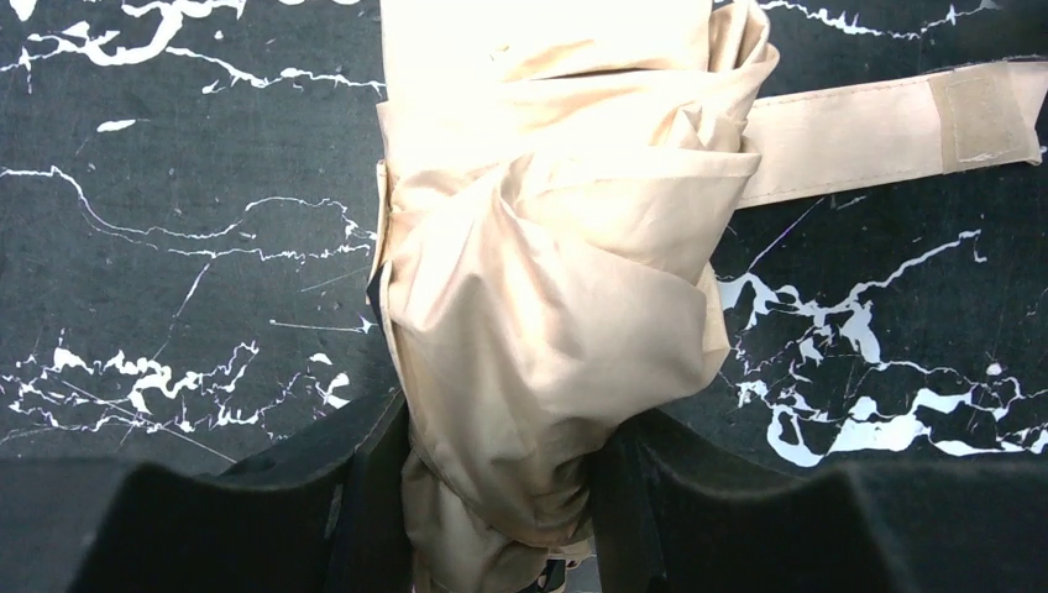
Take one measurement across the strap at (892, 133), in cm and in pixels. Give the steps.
Real size ≈ 2.9 cm
Endpoints: (885, 83), (900, 180)
Apparent size = √((900 - 885)² + (180 - 83)²) = 98 px
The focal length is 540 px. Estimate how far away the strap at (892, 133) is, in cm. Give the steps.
Depth = focal length × real size / apparent size = 540 × 2.9 / 98 = 16.0 cm
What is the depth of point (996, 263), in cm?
16.2
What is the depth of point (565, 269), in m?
0.079
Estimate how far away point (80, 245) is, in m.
0.148
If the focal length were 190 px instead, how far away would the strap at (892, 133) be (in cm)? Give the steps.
Depth = focal length × real size / apparent size = 190 × 2.9 / 98 = 5.6 cm
